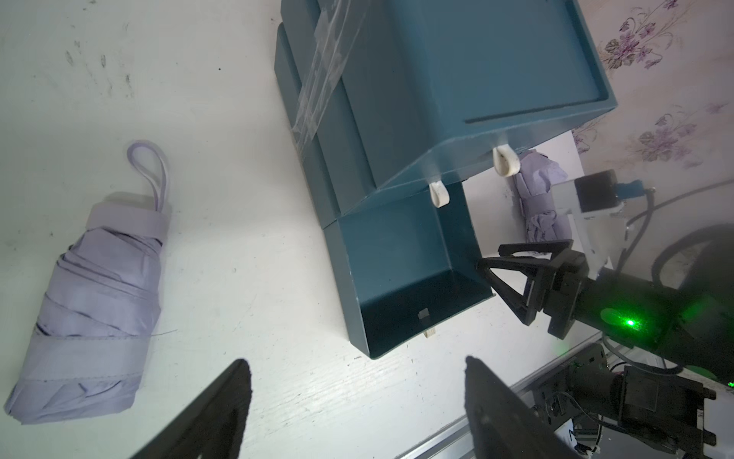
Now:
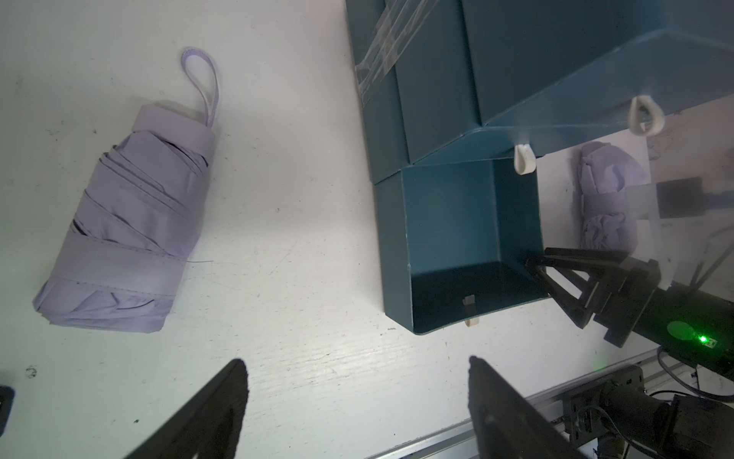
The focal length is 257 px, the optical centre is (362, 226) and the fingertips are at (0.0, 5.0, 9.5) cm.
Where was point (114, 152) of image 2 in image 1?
[70, 253]
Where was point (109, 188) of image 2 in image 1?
[68, 288]
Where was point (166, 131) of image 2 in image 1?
[117, 223]
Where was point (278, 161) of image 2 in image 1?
[229, 225]
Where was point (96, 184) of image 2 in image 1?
[56, 287]
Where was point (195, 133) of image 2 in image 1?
[146, 219]
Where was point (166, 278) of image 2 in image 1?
[132, 357]
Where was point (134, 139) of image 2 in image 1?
[88, 237]
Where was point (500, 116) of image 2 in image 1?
[390, 181]
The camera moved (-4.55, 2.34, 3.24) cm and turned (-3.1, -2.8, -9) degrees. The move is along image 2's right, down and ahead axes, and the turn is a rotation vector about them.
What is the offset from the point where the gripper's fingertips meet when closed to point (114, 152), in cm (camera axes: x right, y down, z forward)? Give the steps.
Same point in image 1: (70, 253)
Lens distortion: small, but non-square pixels can throw off triangulation
Depth by eye ≈ 18.7 cm
Right of the camera ≈ -18.0 cm
Down from the camera ≈ -5.1 cm
From the fingertips = (right, down, depth) − fingertips = (-18.0, -5.1, 18.7) − (0.0, 5.0, 9.5) = (-18.0, -10.1, 9.2) cm
Between the fingers? no
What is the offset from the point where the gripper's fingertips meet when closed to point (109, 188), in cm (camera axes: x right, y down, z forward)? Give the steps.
Same point in image 1: (68, 288)
Lens distortion: small, but non-square pixels can throw off triangulation
Depth by eye ≈ 18.0 cm
Right of the camera ≈ -17.7 cm
Down from the camera ≈ -2.5 cm
From the fingertips = (right, down, depth) − fingertips = (-17.7, -2.5, 18.0) − (0.0, 5.0, 9.5) = (-17.7, -7.5, 8.5) cm
Between the fingers? no
